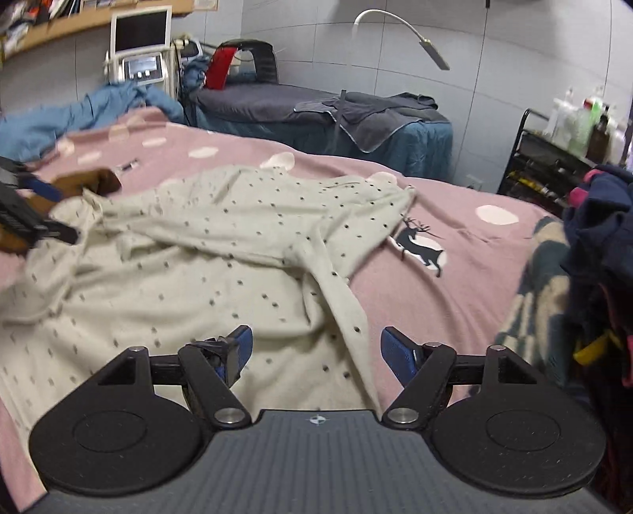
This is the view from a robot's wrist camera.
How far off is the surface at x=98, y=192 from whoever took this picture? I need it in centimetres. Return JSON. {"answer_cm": 36}
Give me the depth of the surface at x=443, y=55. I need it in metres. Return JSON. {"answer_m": 1.03}
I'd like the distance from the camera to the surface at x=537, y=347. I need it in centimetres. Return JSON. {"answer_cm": 11}
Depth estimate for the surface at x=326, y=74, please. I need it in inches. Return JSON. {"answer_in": 62}
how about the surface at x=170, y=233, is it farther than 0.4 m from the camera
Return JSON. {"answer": false}
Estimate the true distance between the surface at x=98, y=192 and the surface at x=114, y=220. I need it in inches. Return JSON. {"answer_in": 5}
